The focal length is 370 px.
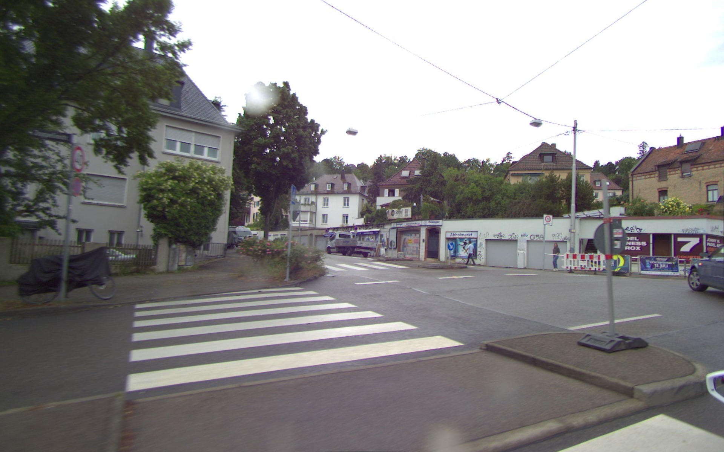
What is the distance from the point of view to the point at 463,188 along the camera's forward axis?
3530 cm

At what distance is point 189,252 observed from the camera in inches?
681

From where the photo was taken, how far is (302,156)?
28.8 metres

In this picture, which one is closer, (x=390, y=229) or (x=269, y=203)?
(x=269, y=203)

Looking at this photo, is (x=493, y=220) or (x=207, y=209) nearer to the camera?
(x=207, y=209)

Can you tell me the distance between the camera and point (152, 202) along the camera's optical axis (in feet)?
50.0

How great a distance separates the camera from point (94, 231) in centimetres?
1970

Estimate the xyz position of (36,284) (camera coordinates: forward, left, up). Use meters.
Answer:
(7.87, 6.96, -1.13)

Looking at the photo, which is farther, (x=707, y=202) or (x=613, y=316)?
(x=707, y=202)

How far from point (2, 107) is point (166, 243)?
7.73 metres

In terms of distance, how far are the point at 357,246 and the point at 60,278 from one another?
2598 centimetres

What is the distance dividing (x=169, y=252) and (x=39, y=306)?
339 inches

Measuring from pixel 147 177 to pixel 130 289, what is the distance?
744cm

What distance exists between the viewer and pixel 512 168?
45.3m

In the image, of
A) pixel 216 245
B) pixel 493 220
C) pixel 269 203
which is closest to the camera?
pixel 216 245

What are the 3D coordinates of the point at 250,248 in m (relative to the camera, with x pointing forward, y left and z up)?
(13.46, 4.15, -0.69)

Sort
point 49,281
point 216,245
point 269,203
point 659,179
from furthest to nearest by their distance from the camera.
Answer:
point 659,179 > point 269,203 > point 216,245 > point 49,281

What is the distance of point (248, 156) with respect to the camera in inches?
1145

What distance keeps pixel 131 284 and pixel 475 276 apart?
1081cm

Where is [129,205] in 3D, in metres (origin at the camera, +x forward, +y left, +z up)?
(20.60, 13.05, 1.24)

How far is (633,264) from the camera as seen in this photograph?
23.9 m

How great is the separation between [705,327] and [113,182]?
956 inches

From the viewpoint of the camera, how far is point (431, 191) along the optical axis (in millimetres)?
38838
